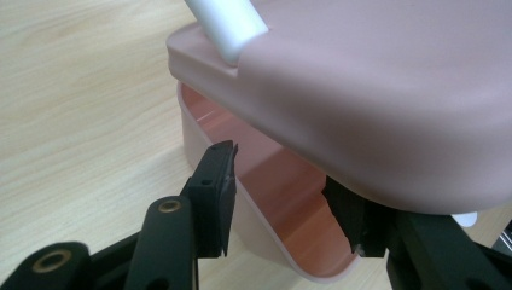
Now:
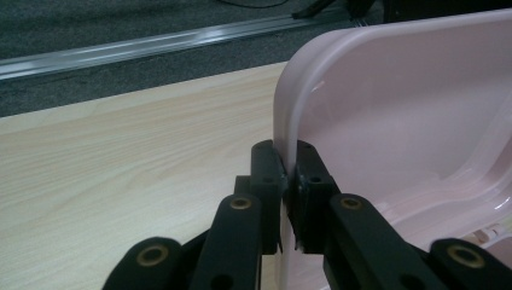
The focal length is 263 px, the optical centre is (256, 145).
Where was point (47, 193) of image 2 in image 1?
out of view
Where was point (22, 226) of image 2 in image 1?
out of view
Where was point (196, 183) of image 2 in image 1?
[101, 37]
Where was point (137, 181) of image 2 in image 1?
[33, 40]
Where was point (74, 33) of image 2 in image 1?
out of view
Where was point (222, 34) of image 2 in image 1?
out of view
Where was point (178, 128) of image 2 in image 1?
out of view
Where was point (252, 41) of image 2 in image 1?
out of view
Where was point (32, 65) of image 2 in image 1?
out of view
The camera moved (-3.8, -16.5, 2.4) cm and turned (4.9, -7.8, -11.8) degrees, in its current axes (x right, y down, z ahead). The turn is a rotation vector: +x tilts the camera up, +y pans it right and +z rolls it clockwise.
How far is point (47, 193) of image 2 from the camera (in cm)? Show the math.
In image 1: out of view, so can't triangulate
Depth ≈ 26.2 cm
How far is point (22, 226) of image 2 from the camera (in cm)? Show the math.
In image 1: out of view, so can't triangulate
Depth ≈ 24.8 cm
